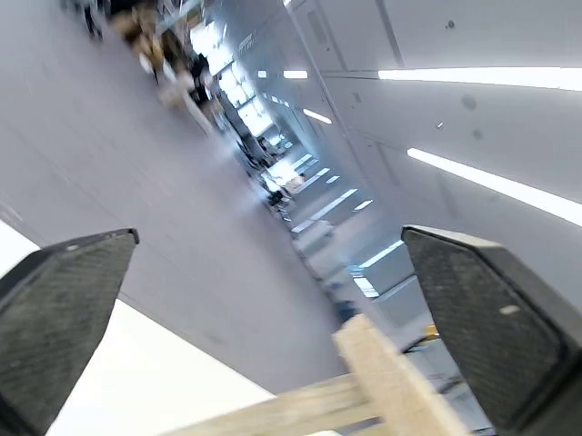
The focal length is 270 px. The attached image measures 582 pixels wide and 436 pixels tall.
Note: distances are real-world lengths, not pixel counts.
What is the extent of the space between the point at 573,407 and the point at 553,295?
1.9 centimetres

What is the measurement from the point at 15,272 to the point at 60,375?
1.07 inches

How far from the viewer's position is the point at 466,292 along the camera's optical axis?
66 mm

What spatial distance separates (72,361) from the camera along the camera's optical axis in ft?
0.227

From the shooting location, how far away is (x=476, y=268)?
6.2 cm

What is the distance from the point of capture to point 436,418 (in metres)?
0.140

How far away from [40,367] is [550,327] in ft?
0.323

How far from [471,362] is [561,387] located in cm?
2.3

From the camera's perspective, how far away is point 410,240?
3.60 inches

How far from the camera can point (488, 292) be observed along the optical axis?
5.9cm

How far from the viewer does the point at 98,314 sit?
7.9 cm

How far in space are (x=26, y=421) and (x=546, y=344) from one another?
9.9 cm

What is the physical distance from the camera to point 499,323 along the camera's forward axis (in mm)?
56

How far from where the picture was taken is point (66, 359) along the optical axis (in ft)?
0.220

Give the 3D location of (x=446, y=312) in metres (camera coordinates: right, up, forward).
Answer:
(0.043, -0.022, 0.075)

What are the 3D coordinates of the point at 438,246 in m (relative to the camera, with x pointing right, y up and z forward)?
(0.041, -0.005, 0.076)

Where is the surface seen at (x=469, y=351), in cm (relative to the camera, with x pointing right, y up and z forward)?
(4.4, -2.9, 6.7)

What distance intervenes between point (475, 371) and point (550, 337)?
0.082 ft
